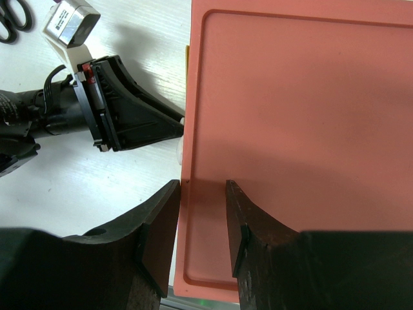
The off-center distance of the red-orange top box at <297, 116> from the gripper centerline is 2.1 inches right.
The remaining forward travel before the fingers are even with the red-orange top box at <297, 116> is 1.0 inches.
